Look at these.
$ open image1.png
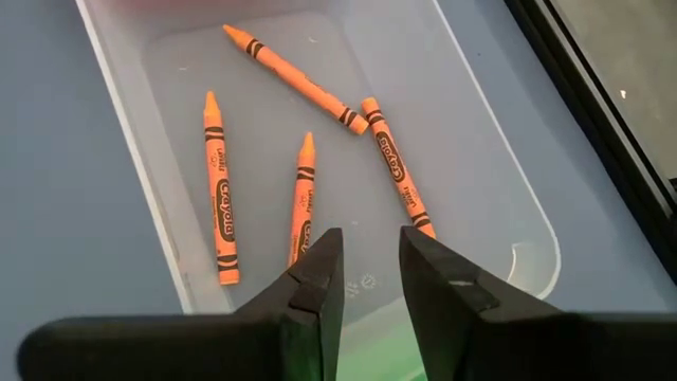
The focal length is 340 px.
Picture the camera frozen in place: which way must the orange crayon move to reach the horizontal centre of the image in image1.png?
right
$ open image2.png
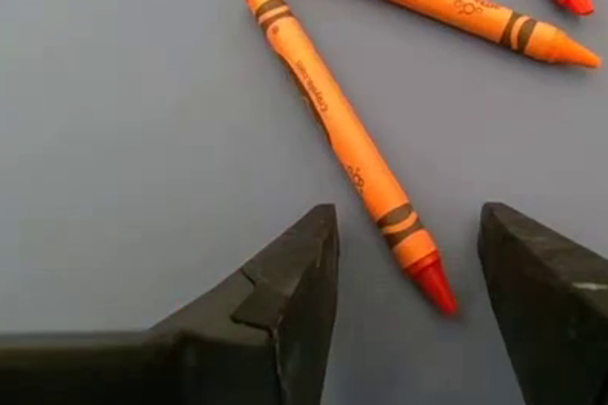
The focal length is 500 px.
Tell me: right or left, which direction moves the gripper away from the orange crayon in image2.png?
left
